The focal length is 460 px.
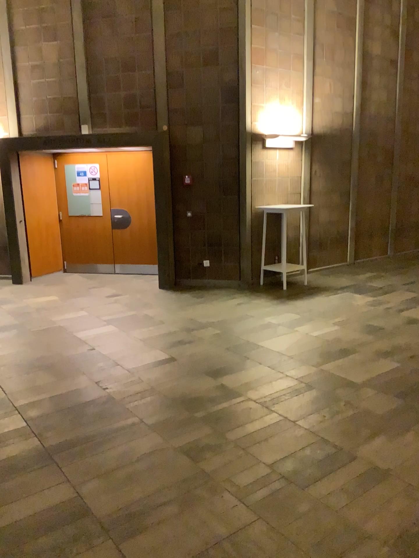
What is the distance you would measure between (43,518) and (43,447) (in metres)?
0.63

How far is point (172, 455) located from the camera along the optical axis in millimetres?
2633

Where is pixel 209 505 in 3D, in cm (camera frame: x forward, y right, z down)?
(223, 0, 112)

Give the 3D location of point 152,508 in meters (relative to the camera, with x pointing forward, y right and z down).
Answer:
(2.22, -0.27, 1.12)

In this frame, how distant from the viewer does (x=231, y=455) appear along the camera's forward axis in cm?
262

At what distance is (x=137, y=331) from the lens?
487 centimetres

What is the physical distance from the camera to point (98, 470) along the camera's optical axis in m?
2.50

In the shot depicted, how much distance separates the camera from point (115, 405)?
10.6ft

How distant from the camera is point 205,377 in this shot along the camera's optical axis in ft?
12.2

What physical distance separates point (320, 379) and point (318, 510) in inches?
59.0

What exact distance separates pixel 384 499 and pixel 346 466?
0.92 ft

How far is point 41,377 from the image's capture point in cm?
373

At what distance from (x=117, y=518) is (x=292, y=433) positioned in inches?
45.9

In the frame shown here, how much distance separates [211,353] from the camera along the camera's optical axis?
4.25 m

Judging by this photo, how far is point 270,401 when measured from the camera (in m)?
3.28

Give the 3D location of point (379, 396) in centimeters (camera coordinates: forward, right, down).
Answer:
(330, 121, 88)
